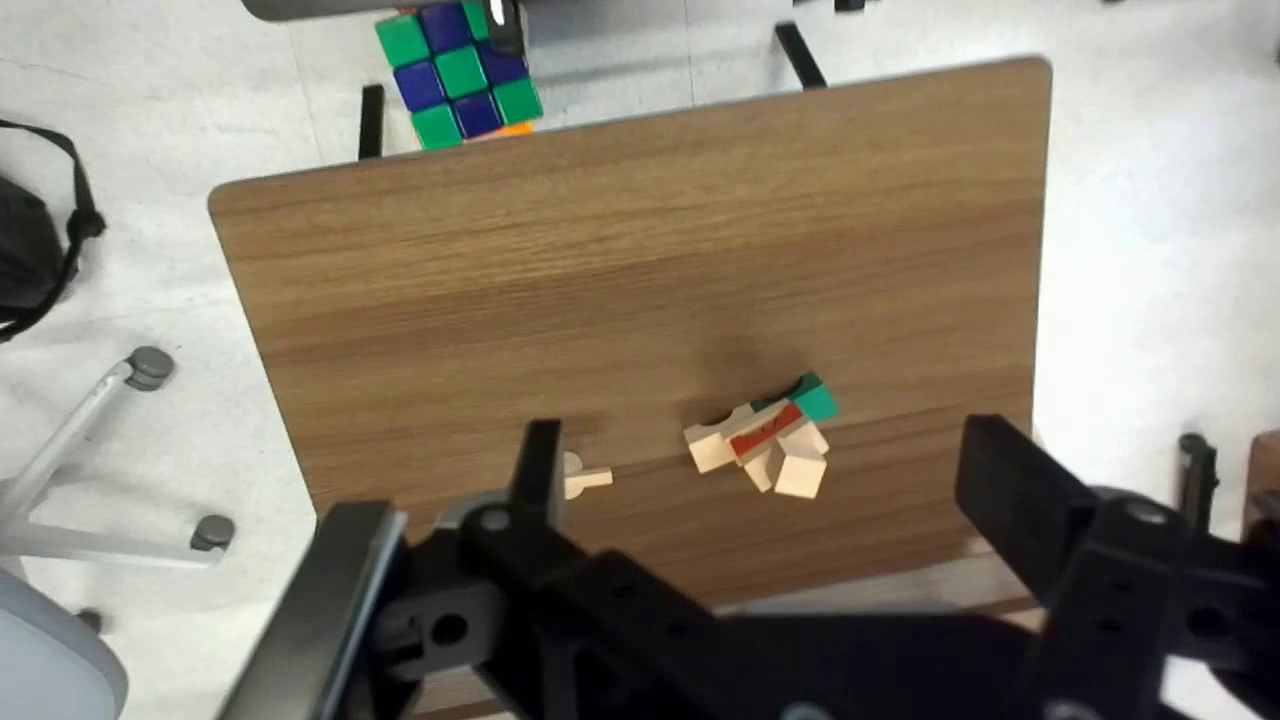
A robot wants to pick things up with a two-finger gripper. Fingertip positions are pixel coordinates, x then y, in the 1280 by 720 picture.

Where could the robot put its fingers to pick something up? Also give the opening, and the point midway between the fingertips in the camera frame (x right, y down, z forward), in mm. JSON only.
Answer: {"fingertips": [[737, 479], [837, 431]], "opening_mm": 84, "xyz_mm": [111, 71, 561]}

